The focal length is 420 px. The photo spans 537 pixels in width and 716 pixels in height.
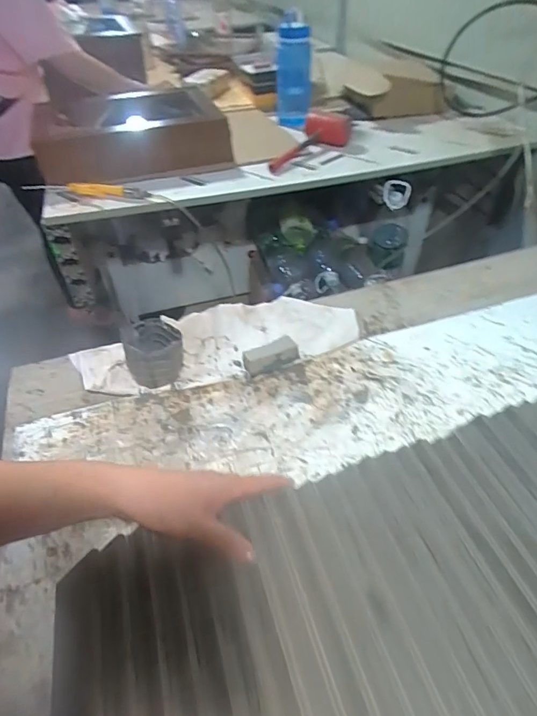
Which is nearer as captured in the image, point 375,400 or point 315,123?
point 375,400

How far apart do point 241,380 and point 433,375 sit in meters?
0.250

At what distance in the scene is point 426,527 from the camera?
1.172 feet

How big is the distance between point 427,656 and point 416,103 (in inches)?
58.26

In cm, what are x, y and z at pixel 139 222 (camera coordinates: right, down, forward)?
(-33.5, -35.2, 110.0)

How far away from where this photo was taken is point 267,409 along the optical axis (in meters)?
0.519

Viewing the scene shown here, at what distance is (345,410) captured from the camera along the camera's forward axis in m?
0.516

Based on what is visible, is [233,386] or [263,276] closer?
[233,386]

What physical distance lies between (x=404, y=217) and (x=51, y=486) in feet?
5.431

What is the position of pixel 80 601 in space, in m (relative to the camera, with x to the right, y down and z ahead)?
(-0.152, 0.197, 0.343)

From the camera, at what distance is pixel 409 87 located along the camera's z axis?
4.235 feet

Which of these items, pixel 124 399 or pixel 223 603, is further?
pixel 124 399

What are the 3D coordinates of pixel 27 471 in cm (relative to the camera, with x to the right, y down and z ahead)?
(-18.1, 8.5, 31.8)

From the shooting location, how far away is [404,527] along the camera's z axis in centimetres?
35.7

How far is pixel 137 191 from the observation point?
3.398 ft

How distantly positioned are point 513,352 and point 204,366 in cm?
42.2

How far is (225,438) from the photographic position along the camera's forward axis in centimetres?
49.0

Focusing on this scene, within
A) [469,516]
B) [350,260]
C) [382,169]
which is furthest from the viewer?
[350,260]

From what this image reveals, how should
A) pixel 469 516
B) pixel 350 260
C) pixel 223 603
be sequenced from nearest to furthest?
pixel 223 603 → pixel 469 516 → pixel 350 260

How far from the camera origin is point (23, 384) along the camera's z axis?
56.7cm

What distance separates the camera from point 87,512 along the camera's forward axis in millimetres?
328

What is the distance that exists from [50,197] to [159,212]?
28.8cm

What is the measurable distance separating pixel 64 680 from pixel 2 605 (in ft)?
0.329
